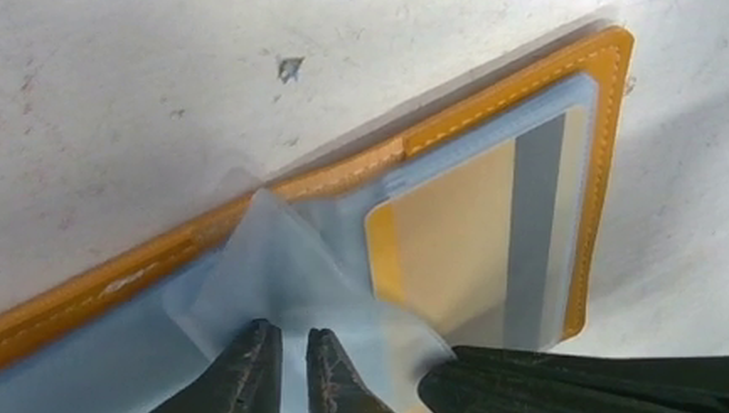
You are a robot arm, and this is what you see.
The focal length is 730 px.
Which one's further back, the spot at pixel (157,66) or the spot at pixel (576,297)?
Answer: The spot at pixel (576,297)
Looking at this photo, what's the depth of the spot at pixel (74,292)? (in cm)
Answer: 12.2 cm
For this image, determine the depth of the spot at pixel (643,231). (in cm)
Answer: 22.6 cm
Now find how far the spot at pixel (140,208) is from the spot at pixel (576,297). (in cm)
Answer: 14.3 cm
